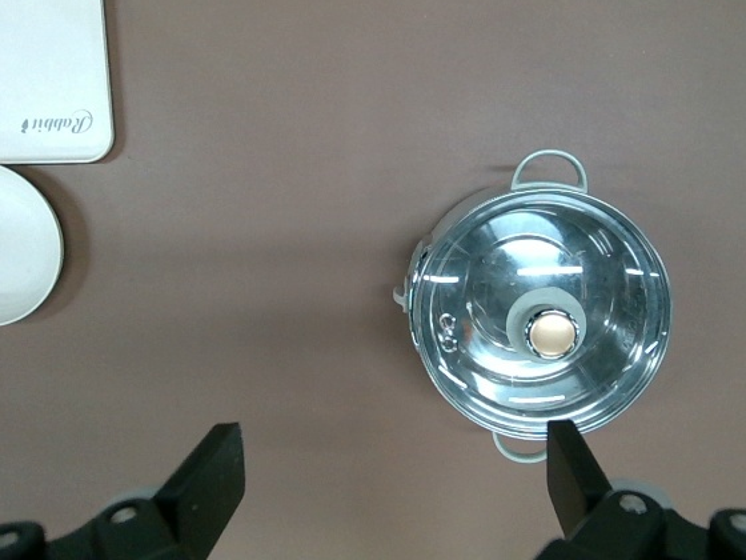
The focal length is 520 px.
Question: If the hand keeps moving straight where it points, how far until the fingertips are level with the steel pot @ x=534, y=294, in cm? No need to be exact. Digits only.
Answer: 29

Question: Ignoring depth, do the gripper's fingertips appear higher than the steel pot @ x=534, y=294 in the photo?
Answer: no

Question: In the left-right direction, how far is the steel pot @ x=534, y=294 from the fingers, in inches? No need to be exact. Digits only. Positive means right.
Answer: 4

